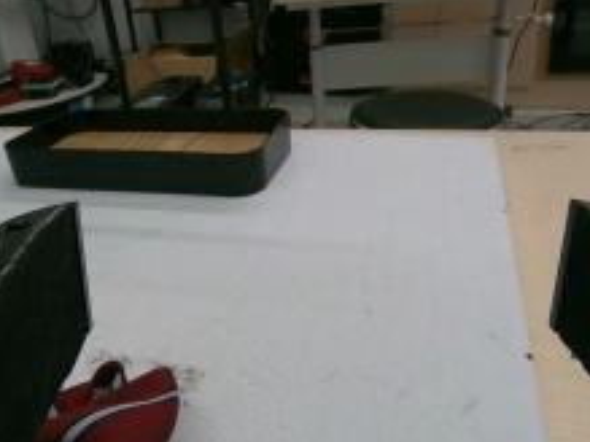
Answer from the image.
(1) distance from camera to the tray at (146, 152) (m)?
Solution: 0.372 m
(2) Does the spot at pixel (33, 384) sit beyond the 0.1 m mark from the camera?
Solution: no
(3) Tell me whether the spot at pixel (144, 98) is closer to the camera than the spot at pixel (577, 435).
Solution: no
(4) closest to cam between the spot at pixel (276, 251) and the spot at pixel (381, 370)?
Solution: the spot at pixel (381, 370)
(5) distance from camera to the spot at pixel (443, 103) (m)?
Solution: 1.271 m
